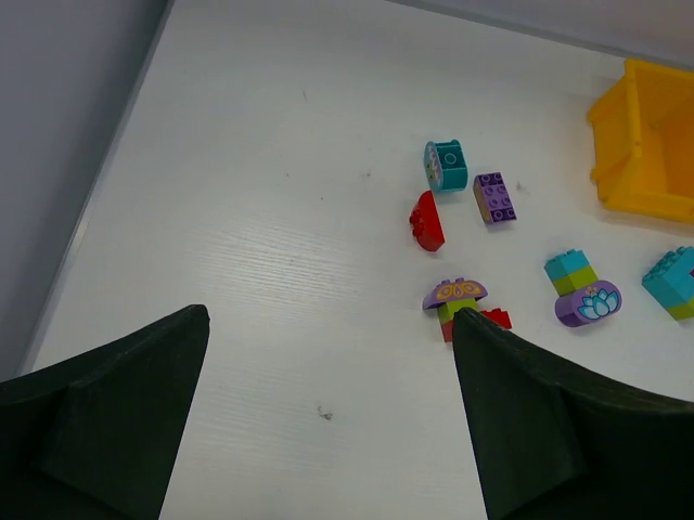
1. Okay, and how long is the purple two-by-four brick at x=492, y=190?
Maybe 60 mm.
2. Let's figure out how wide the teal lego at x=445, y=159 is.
About 46 mm, judging by the image.
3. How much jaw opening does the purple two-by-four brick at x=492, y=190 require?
35 mm or so.
